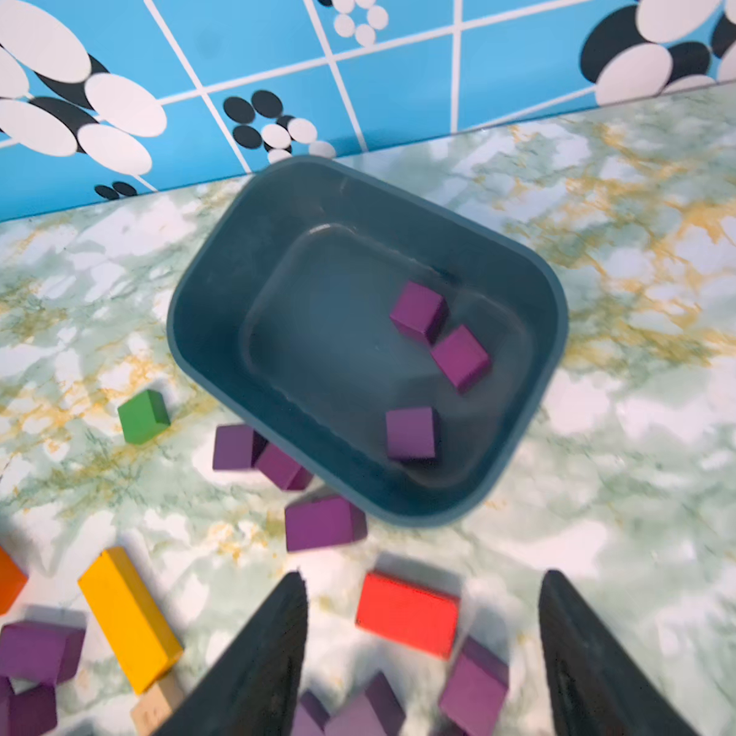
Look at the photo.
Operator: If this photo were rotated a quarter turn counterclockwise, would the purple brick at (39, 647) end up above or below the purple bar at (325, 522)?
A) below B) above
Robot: A)
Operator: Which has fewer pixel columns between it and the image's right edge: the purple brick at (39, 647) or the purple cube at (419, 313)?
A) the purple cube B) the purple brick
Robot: A)
